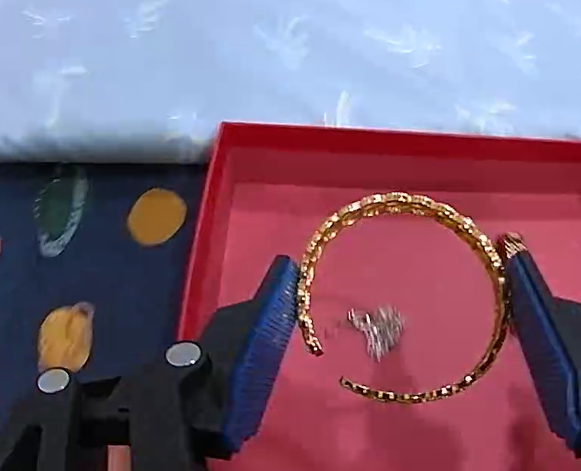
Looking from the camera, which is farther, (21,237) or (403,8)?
(403,8)

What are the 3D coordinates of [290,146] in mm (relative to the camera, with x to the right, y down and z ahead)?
(-1, -45, 236)

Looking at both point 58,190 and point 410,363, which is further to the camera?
point 58,190

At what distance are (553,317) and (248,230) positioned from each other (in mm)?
187

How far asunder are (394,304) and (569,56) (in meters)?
0.224

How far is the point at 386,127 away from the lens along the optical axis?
24.4cm

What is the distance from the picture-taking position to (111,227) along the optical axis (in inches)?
10.24

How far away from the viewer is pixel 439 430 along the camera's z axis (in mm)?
200

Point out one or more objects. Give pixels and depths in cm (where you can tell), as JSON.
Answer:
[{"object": "navy dotted cloth", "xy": [95, 246], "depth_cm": 25.5}, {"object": "gold bangle", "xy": [400, 300]}]

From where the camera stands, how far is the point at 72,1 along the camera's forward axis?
297 mm

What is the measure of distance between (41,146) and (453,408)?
261 millimetres

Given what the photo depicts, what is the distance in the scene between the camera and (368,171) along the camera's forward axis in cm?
24.6

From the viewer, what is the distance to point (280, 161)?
246 mm

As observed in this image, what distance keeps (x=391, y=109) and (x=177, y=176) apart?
13.1 cm

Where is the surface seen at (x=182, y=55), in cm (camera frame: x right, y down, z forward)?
(-7.1, -10.7, 27.1)

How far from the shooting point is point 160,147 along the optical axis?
251mm

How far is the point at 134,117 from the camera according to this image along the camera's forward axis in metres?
0.249
